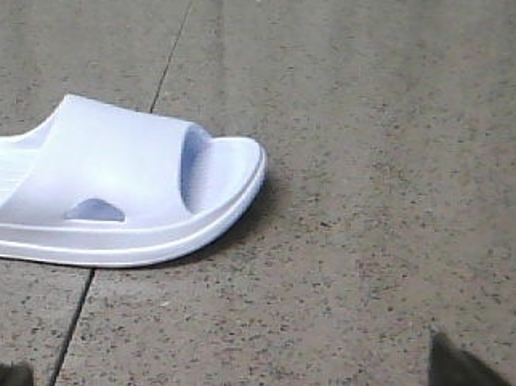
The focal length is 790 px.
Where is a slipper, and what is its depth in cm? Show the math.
Pixel: (108, 186)
Edge pixels: (48, 262), (65, 98)
Size in the image = sqrt((65 - 48)^2 + (262 - 98)^2) = 165 px
True size ≈ 9.4 cm
Depth = focal length * true size / size in the image = 790 * 9.4 / 165 = 45.0 cm
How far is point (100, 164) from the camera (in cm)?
42.0
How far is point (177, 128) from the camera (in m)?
0.453
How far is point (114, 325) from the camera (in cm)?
38.7
